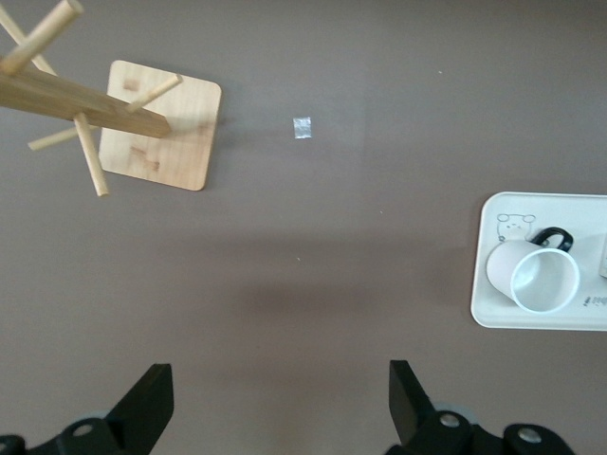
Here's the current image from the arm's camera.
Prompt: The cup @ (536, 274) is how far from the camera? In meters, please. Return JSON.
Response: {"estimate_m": 0.584}

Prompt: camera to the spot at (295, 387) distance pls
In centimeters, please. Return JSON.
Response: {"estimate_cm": 61.4}

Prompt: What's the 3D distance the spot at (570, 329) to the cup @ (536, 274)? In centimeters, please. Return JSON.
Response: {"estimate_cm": 11.3}

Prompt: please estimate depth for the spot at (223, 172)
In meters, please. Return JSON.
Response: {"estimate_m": 0.555}

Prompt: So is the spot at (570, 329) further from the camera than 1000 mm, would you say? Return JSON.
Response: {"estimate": false}

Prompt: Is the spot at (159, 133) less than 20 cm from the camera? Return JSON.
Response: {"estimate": false}

